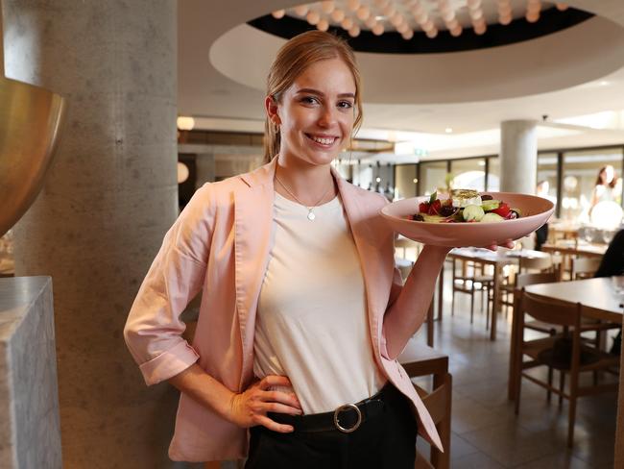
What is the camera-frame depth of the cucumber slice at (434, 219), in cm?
111.4
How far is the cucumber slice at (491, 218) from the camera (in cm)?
106.2
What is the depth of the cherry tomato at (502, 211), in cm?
110.4
